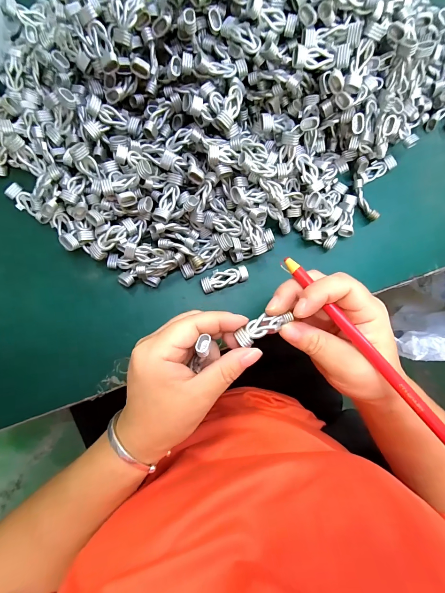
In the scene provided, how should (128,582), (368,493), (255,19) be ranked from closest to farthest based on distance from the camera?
(128,582) < (368,493) < (255,19)

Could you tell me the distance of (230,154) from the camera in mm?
243

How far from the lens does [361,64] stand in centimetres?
23.8

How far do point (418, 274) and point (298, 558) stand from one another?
0.888ft

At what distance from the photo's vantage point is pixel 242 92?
248 mm

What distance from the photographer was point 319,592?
145 mm

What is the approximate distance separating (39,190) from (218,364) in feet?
0.734

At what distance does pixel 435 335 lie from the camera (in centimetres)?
44.3

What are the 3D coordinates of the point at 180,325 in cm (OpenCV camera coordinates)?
(-2.8, 2.0, 19.2)

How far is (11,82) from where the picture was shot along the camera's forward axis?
10.29 inches

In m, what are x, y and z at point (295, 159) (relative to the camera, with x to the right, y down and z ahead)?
(0.067, -0.126, 0.258)

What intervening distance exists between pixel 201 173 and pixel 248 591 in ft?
0.919

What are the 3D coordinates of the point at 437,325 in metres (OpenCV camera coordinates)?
(0.370, 0.050, 0.484)

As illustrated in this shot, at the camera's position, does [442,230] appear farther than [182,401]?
Yes

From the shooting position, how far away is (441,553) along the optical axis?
5.78 inches

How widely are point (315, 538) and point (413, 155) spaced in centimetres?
36.2

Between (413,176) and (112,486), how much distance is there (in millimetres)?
405

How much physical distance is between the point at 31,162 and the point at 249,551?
0.347 meters

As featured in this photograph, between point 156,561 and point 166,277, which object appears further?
point 166,277

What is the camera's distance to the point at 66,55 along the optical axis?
0.242 meters

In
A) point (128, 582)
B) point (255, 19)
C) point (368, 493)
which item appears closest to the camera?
point (128, 582)

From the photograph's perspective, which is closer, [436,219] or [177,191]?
[177,191]

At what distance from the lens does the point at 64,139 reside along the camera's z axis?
254 millimetres
